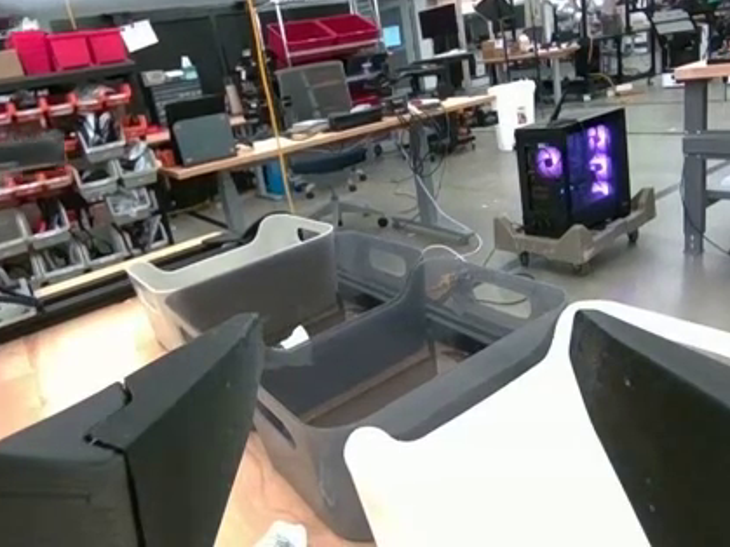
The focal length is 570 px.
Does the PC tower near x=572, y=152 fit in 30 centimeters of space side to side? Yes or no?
No
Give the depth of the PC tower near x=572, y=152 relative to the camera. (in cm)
223.8
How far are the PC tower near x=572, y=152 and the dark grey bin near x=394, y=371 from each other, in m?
1.999
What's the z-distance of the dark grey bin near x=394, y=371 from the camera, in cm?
47.2
